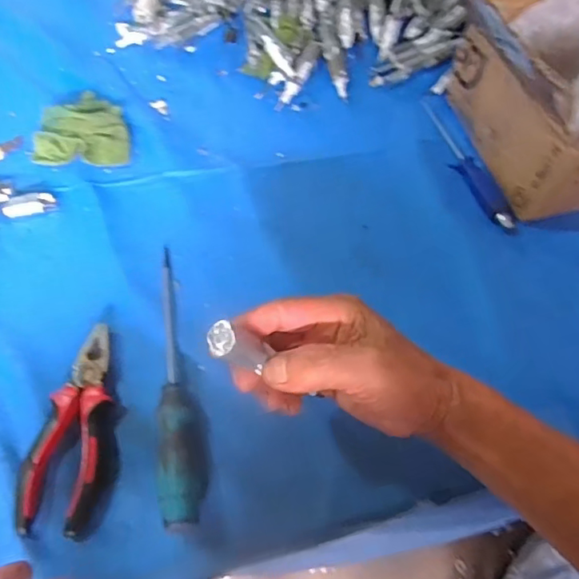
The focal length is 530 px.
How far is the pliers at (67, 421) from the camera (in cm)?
41.1
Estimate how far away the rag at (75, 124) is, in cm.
56.6
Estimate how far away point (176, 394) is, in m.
0.417
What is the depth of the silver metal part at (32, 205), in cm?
52.9
